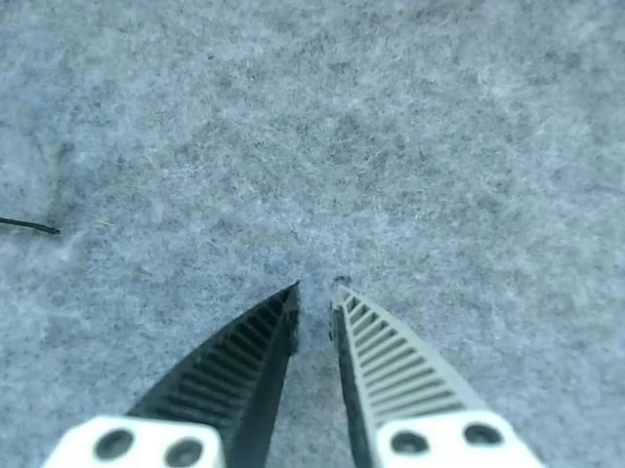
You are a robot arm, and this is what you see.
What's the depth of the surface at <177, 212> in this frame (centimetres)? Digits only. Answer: 14.0
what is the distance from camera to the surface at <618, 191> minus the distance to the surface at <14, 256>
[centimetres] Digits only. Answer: -2.0
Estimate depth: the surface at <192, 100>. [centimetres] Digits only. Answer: 14.1
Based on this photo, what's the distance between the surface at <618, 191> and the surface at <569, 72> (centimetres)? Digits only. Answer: 3.7
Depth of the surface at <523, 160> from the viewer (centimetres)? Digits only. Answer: 12.9
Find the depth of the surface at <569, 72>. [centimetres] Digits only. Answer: 12.9
